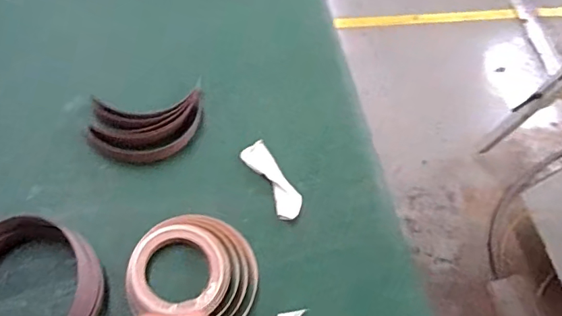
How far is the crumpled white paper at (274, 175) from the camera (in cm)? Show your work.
Opposite edges: (249, 145), (296, 218)
Physical span: about 11.0 cm
Span in the image = sqrt((296 - 249)^2 + (218 - 145)^2) = 87 px
Focal length: about 470 px
Distance from the camera = focal length * physical span / span in the image = 470 * 11.0 / 87 = 59.4 cm
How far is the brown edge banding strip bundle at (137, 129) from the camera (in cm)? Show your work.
Opposite edges: (85, 134), (201, 123)
Physical span: about 14.7 cm
Span in the image = sqrt((201 - 85)^2 + (134 - 123)^2) = 117 px
Distance from the camera = focal length * physical span / span in the image = 470 * 14.7 / 117 = 59.1 cm
